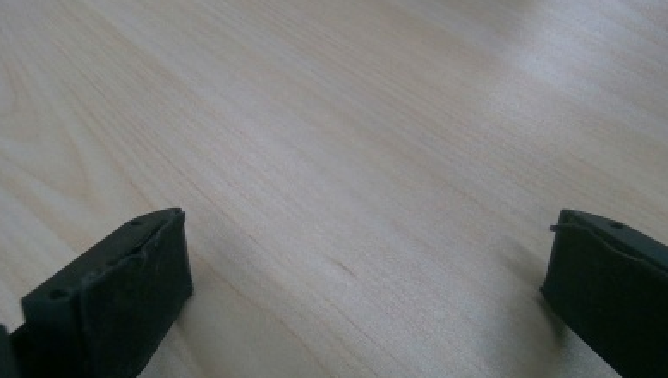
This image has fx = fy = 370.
farther from camera: the surface at 315,201 than the surface at 591,249? Return a boolean. -> true
distance camera the surface at 129,358 -> 6.4 centimetres
Which is at less depth: the surface at 615,359 or the surface at 294,167? -> the surface at 615,359
What is the distance between the camera and the surface at 198,186? -> 11.1 centimetres
How far back from the lens is the surface at 457,21? -> 14.6 centimetres
Using depth, how far is the surface at 294,167 from the surface at 315,201? -> 1.3 centimetres
